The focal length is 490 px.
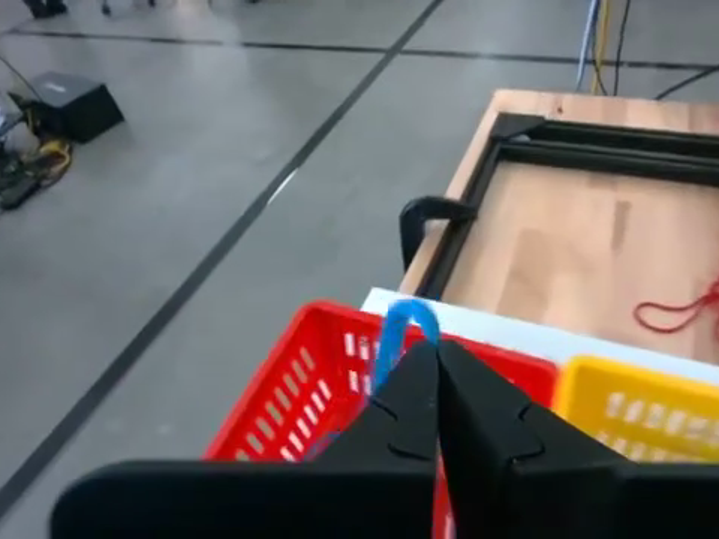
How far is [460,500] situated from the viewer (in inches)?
3.13

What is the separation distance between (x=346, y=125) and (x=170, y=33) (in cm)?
233.7

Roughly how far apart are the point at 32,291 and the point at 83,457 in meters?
0.874

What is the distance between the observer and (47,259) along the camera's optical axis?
209.9 centimetres

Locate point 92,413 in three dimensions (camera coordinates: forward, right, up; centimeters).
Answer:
(150.7, -80.5, -43.7)

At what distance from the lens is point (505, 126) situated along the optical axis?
2.020 ft

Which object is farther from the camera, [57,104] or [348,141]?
[57,104]

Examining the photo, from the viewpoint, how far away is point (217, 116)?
279.7cm

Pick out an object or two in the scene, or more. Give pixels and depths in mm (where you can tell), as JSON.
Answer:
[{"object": "small blue ring", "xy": [406, 333]}, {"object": "red basket", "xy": [301, 393], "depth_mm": 217}]

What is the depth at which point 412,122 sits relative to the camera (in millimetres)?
2411

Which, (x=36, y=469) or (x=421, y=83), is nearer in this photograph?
(x=36, y=469)

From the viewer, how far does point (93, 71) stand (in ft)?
11.724

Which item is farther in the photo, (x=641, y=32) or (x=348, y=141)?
(x=641, y=32)

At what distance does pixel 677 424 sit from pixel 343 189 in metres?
1.982

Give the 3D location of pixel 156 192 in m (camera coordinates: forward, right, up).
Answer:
(2.335, -0.946, 0.361)

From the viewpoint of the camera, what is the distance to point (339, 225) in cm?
193.7

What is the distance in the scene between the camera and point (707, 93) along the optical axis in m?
2.093

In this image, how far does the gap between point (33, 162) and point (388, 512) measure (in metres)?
3.146
